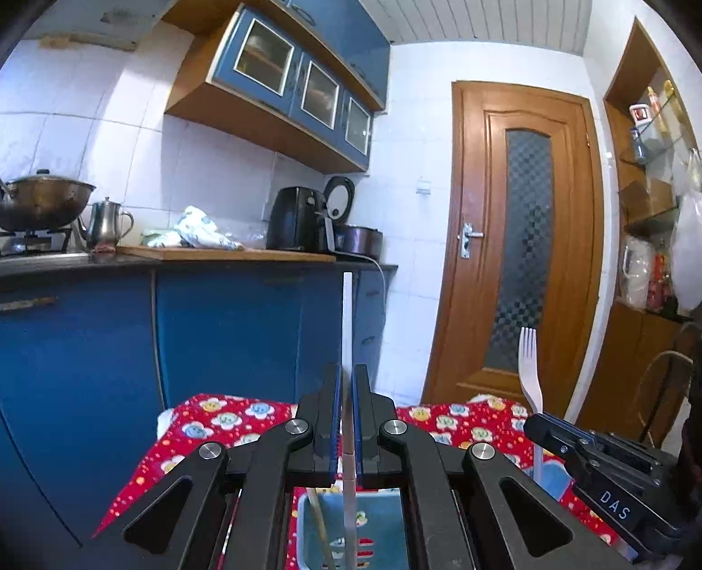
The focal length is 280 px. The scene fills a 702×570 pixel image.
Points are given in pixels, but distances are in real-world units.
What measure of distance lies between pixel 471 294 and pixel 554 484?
1265 mm

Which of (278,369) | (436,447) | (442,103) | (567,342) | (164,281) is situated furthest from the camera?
(442,103)

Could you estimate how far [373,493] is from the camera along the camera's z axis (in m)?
0.127

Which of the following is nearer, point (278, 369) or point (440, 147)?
point (278, 369)

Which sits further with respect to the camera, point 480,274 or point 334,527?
point 480,274

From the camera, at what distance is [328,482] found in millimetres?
63

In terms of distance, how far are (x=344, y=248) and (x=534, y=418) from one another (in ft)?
4.120

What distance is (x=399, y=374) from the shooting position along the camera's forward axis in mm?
1528

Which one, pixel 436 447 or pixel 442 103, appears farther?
pixel 442 103

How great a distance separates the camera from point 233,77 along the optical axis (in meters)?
0.652

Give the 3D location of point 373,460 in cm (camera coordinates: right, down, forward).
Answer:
(0.6, 4.8, 6.6)

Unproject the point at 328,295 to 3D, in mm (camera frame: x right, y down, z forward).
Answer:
(-79, 37, 984)

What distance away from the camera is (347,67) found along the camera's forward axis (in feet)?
3.439

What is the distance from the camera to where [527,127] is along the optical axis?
1.108 meters

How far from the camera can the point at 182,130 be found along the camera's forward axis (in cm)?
81.9

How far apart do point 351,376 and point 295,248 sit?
0.966 m

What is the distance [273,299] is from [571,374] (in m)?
1.461

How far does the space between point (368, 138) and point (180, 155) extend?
1.054m

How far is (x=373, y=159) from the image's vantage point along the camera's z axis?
1540 millimetres

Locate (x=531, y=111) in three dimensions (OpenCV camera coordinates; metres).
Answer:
(0.986, -0.970, 1.081)

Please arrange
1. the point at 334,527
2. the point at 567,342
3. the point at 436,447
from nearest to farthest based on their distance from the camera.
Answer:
the point at 436,447 < the point at 334,527 < the point at 567,342

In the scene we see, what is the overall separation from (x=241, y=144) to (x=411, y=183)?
35.60 inches

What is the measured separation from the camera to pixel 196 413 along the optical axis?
31.6 centimetres
